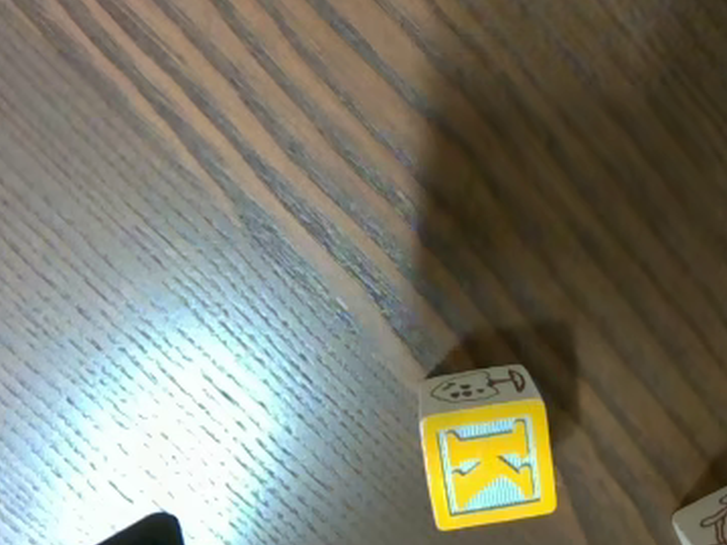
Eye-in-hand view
(1) When the white cube at (717, 523) is moved to the wooden cube at (485, 428), does it go right or left in the photo?
Solution: left
(2) In the image, going from the white cube at (717, 523) to the wooden cube at (485, 428), is the direction up or down?
Solution: up
(3) I'm curious, is the wooden cube at (485, 428) wider than 6 cm? Reply YES or NO.
Solution: NO
